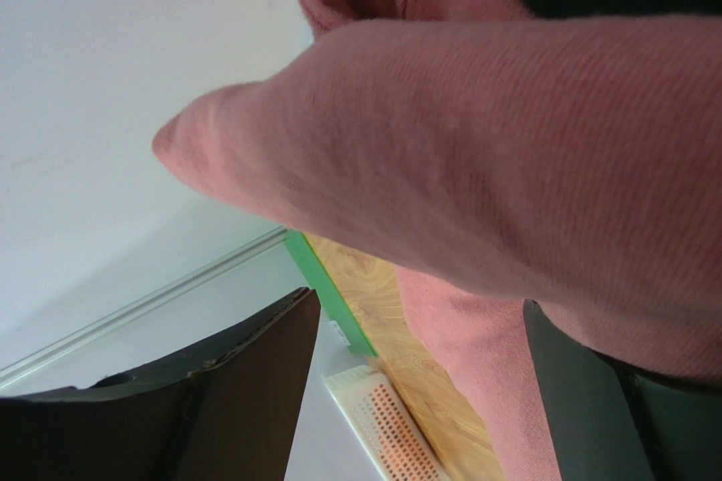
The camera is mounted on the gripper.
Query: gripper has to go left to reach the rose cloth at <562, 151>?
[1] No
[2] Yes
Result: [1] No
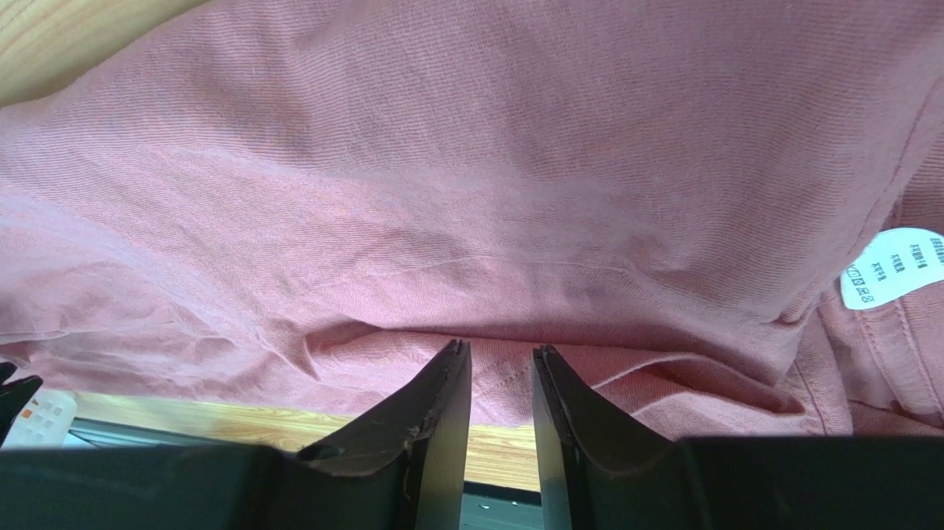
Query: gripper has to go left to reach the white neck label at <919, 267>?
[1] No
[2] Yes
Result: [1] No
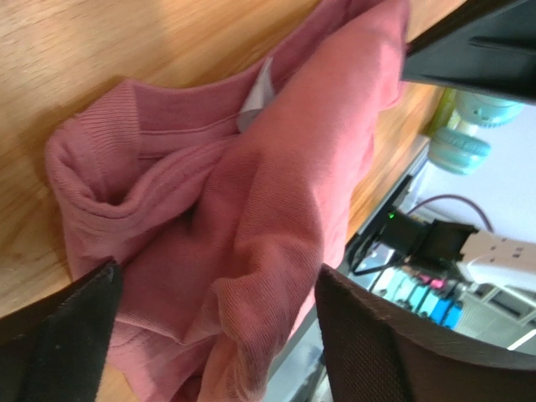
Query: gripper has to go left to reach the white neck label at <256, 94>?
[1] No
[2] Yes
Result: [1] No
